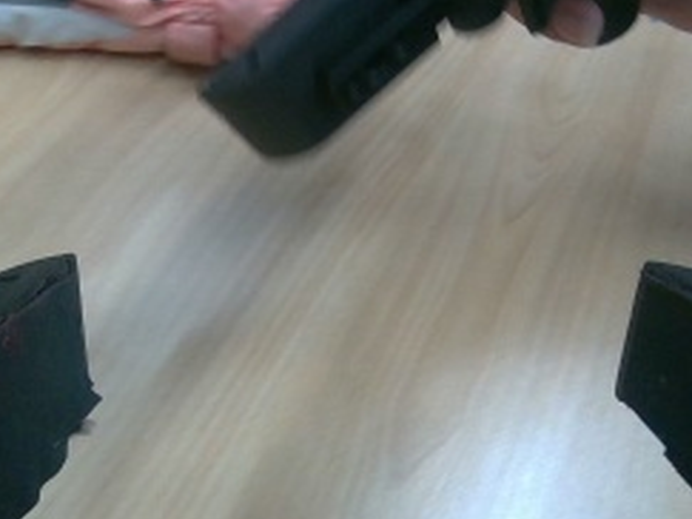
* **the spot at pixel column 684, row 377 distance to camera:** 8.6 cm.
* **the spot at pixel column 491, row 84 distance from viewpoint:** 33.3 cm.
* **the spot at pixel column 35, row 283 camera depth:** 7.8 cm.
* **the spot at pixel column 397, row 315 depth estimate:** 23.9 cm.
* **the spot at pixel column 252, row 9 depth:** 26.7 cm.
* **the spot at pixel column 573, row 414 z distance from camera:** 22.9 cm.
* **distance from the spot at pixel column 491, row 84 to the spot at pixel column 397, row 315:** 15.8 cm.
* **the spot at pixel column 246, row 215 depth from viewpoint:** 25.3 cm.
